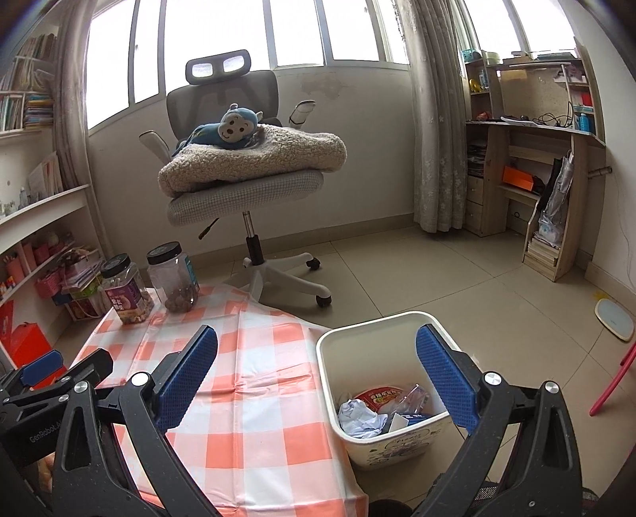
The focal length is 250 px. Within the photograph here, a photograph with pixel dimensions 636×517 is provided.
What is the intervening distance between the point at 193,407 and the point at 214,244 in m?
1.20

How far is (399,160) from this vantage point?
1389 mm

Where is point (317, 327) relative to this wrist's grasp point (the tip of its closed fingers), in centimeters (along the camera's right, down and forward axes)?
(-0.2, 10.1, 35.9)

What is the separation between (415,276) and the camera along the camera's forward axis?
1021 millimetres

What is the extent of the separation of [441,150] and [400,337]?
1.13 meters

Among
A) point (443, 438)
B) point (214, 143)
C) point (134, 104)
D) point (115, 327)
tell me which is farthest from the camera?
point (134, 104)

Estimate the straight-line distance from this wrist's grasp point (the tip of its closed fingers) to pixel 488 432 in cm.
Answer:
9.9

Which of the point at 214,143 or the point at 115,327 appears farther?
the point at 214,143

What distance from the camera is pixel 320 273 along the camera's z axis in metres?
1.15

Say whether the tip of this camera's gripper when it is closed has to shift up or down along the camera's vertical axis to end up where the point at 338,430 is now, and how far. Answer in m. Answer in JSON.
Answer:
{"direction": "down", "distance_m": 0.176}

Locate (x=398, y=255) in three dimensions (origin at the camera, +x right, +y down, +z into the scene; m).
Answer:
(0.417, -0.023, 1.220)

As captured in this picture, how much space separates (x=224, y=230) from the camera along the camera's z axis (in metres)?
1.35

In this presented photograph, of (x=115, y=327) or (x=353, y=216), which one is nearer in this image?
(x=115, y=327)

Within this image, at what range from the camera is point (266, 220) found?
1384mm

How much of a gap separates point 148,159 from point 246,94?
26.85 inches

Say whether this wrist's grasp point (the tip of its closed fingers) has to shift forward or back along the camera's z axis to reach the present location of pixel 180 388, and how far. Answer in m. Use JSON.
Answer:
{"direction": "back", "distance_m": 0.058}

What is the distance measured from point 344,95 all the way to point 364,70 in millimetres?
233

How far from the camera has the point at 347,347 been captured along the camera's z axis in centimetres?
43.1

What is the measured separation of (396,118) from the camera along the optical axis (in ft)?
4.18

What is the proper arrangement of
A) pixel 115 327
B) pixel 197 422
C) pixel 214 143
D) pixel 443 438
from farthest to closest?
pixel 214 143, pixel 115 327, pixel 443 438, pixel 197 422

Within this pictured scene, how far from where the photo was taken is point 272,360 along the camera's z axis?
378mm

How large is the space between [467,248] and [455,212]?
24.0 cm

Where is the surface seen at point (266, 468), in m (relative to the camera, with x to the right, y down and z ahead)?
(-0.061, 0.250, 0.210)

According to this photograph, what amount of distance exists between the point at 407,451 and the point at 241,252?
1316 millimetres

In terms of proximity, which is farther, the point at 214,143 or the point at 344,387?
the point at 214,143

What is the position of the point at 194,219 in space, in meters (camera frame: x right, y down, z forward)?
(-0.314, -0.102, 0.564)

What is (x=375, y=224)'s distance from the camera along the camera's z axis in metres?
1.51
